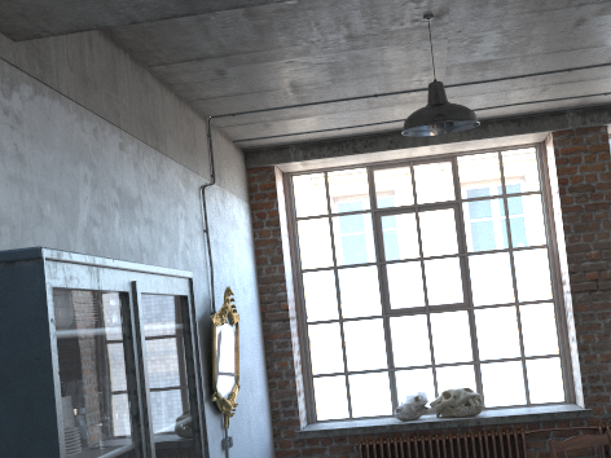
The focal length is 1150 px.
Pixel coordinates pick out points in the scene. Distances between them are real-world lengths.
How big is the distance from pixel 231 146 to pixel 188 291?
5894 millimetres

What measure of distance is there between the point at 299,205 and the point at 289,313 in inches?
57.9

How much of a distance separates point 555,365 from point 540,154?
232 centimetres

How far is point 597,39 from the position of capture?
8.96 m

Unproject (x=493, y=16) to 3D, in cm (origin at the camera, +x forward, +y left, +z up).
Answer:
(787, -125, 142)

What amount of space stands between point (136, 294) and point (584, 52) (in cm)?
574

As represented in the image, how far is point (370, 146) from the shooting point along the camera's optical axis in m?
12.3

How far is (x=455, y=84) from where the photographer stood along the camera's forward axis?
1012 centimetres

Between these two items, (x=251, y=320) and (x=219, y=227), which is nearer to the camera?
(x=219, y=227)

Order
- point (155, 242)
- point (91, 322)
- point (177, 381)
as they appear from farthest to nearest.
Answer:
point (155, 242)
point (177, 381)
point (91, 322)

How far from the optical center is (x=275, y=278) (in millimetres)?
12445

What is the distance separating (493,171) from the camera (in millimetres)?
13062

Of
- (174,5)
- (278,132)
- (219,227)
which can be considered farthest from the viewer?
(278,132)

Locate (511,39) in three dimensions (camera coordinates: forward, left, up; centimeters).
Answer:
(863, -150, 139)

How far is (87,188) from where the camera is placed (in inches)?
247

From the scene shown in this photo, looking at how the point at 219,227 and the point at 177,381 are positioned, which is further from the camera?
the point at 219,227

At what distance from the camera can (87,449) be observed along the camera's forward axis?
3.93 meters

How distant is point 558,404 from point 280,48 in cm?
635

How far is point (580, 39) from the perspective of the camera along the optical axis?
29.2 ft

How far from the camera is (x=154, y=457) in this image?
4.77m

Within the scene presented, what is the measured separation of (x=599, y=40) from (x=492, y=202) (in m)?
4.18

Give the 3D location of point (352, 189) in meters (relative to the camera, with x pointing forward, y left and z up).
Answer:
(13.21, -0.53, 0.45)

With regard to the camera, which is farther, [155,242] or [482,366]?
[482,366]
